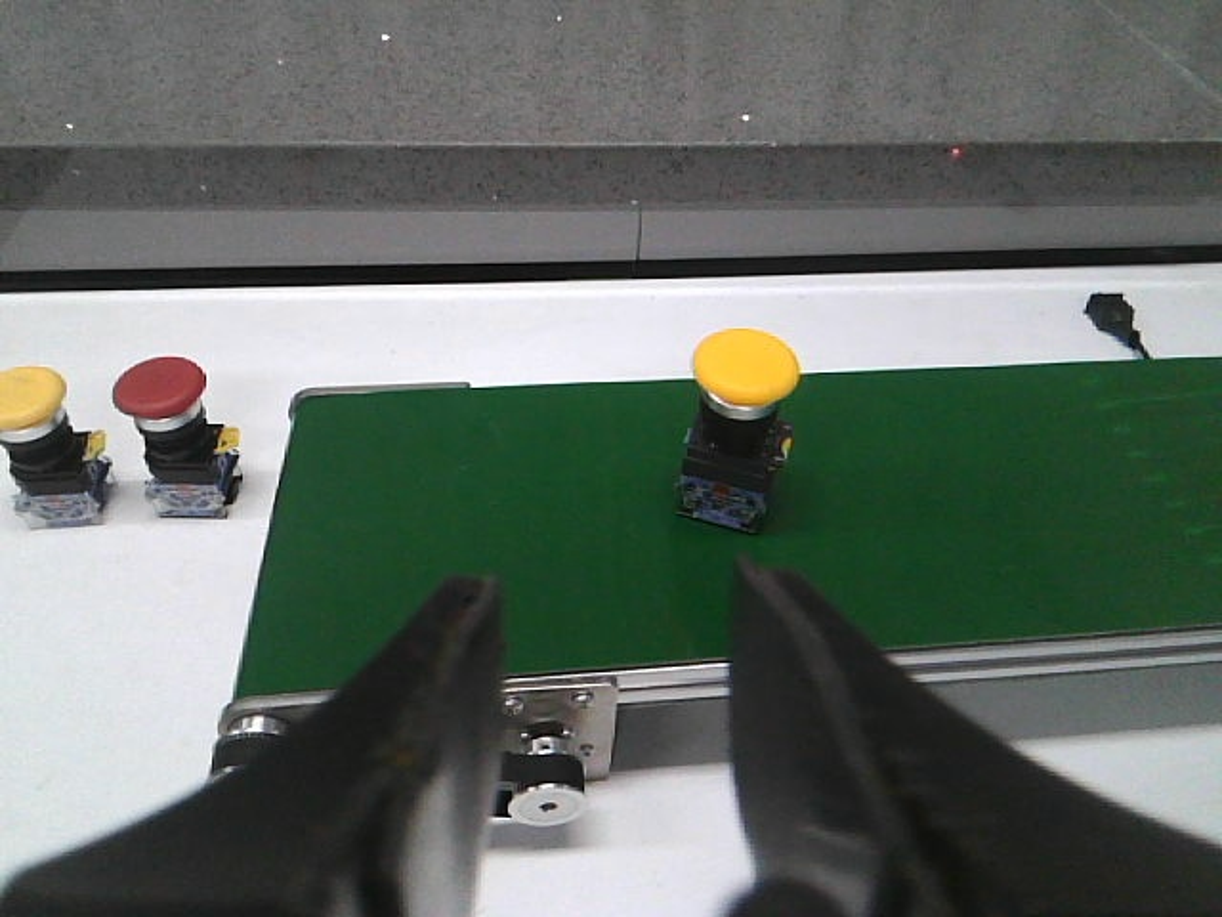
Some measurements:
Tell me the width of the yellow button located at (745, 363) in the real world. That'd be about 0.037 m.
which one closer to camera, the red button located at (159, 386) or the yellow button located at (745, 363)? I'd say the yellow button.
